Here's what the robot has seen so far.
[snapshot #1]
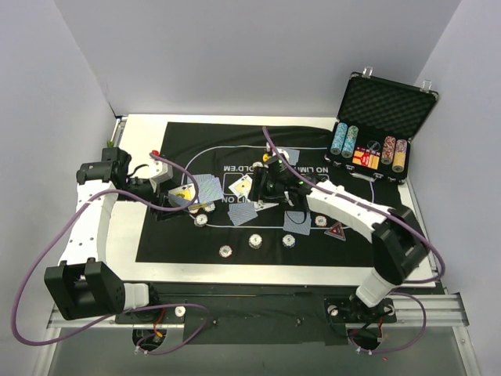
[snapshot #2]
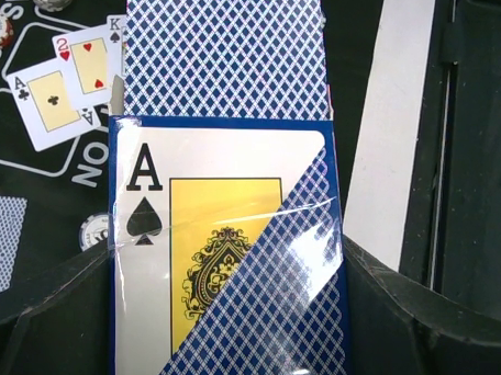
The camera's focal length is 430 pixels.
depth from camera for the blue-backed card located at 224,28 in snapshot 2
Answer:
13 cm.
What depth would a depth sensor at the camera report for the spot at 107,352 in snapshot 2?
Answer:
8 cm.
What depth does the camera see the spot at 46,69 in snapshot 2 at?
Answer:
42 cm.
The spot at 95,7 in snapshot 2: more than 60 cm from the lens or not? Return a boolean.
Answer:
False
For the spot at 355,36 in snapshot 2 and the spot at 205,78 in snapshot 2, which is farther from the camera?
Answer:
The spot at 355,36 in snapshot 2.
